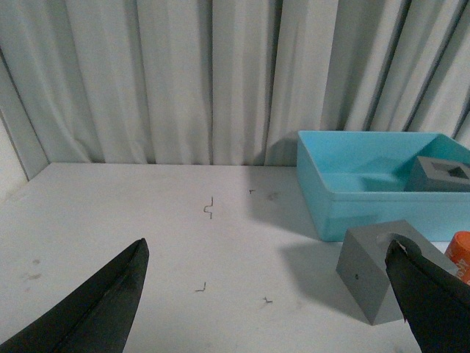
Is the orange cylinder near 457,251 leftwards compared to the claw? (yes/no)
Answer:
no
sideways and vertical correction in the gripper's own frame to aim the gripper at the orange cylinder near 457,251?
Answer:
27.1 cm to the right / 19.0 cm down
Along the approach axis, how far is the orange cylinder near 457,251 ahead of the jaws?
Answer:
19.3 cm
